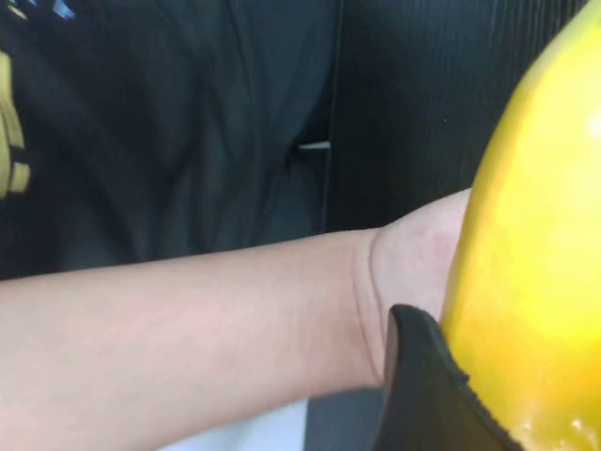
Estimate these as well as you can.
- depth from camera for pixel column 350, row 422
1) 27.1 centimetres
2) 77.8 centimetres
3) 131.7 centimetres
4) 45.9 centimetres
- 4
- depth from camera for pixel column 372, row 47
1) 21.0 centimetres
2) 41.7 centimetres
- 2
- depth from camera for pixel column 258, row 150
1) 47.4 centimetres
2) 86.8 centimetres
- 1
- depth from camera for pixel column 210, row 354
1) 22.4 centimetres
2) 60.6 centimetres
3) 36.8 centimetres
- 1
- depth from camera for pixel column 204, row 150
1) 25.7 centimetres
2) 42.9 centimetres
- 2
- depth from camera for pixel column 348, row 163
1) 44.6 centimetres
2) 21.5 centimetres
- 1
